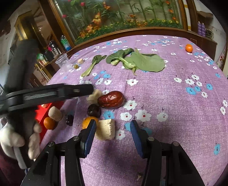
Is the desk at (178, 121) or the dark round fruit at (94, 110) the nearer one?
Answer:
The desk.
Is the pale wedge at (105, 128) or the large red date at (111, 99) the nearer one?
Answer:
The pale wedge.
Let's figure out how wide the large red date at (111, 99) is. In millimeters, please.
Answer:
31 mm.
What's your best estimate of how long the large red date at (111, 99) is? In millimeters, please.
Answer:
49 mm.
